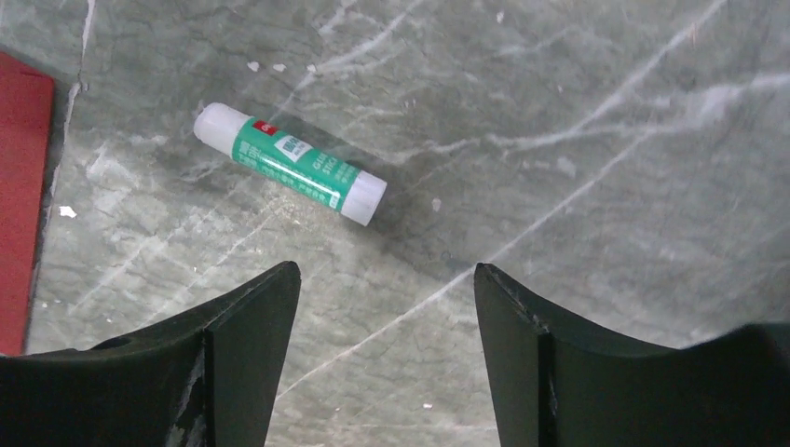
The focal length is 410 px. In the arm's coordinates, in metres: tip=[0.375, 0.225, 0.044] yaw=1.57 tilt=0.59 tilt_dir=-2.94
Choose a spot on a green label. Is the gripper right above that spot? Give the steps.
Green label: at (314, 172)
Where the gripper would land: (399, 242)
Offset right in the image ≈ -0.029 m
Offset up in the image ≈ 0.034 m
Image right, in the arm's axes = (cos(yaw), sin(yaw)) = (cos(1.57), sin(1.57)) = (0.001, 1.000)
Image up, in the arm's axes = (-sin(yaw), cos(yaw)) = (-1.000, 0.001)
Move = offset right · image right + offset up · image up = -0.029 · (0.001, 1.000) + 0.034 · (-1.000, 0.001) = (-0.034, -0.029) m
Goal = tip + move = (0.375, 0.225) + (-0.034, -0.029) = (0.341, 0.196) m
Distance to move = √((-0.034)² + (-0.029)²) = 0.045 m
Lined up (within 0.02 m)? 0.045 ≥ 0.02, so no
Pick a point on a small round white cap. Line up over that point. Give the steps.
Small round white cap: at (366, 193)
Where the gripper would land: (399, 242)
Offset right in the image ≈ -0.010 m
Offset up in the image ≈ 0.027 m
Image right, in the arm's axes = (cos(yaw), sin(yaw)) = (cos(1.57), sin(1.57)) = (0.001, 1.000)
Image up, in the arm's axes = (-sin(yaw), cos(yaw)) = (-1.000, 0.001)
Move = offset right · image right + offset up · image up = -0.010 · (0.001, 1.000) + 0.027 · (-1.000, 0.001) = (-0.027, -0.010) m
Goal = tip + move = (0.375, 0.225) + (-0.027, -0.010) = (0.348, 0.215) m
Distance to move = √((-0.027)² + (-0.010)²) = 0.029 m
Already lined up (within 0.02 m)? 0.029 ≥ 0.02, so no
